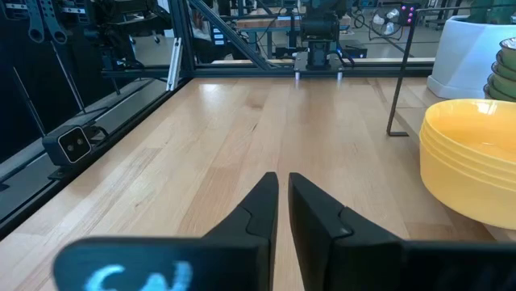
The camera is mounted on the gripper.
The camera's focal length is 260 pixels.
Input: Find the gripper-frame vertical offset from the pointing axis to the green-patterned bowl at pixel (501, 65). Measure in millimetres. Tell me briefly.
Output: The gripper should go 34 mm up.
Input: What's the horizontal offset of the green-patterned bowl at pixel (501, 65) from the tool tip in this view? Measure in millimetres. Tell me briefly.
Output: 261 mm to the right or so.
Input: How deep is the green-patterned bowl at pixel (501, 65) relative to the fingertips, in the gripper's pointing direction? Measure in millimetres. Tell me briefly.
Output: About 206 mm.
